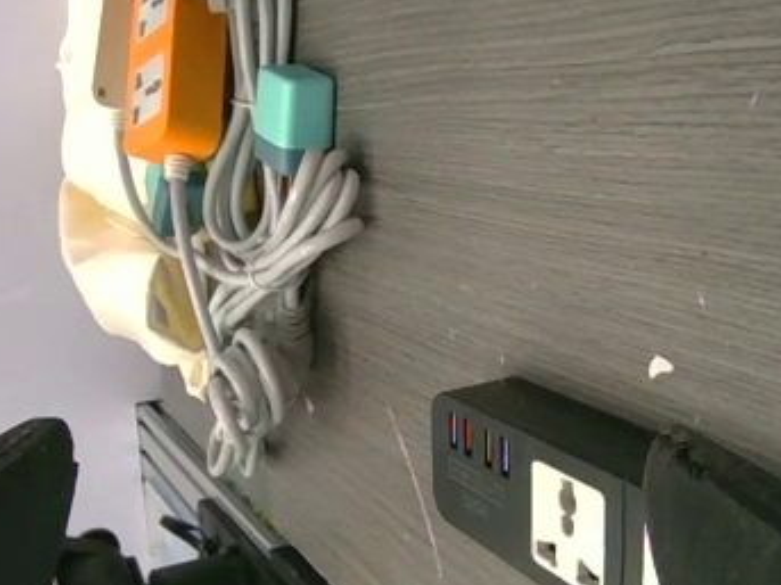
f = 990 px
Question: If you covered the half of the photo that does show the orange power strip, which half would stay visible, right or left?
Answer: Right

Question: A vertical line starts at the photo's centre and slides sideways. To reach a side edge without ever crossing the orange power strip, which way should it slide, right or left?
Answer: Right

